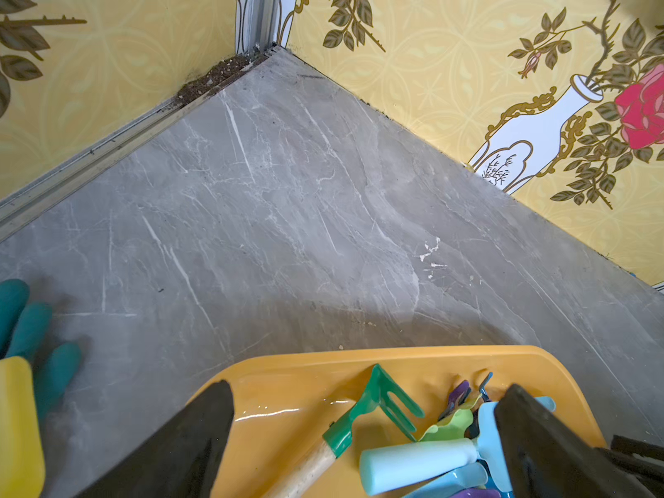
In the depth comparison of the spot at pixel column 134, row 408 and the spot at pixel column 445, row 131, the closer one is the spot at pixel column 134, row 408.
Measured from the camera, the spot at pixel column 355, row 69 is 520 mm away.
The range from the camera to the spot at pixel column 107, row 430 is 204 mm.
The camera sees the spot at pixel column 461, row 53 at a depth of 442 mm.
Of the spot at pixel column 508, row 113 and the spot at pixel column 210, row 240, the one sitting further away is the spot at pixel column 508, row 113.
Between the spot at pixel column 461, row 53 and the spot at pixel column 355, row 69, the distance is 190 mm.
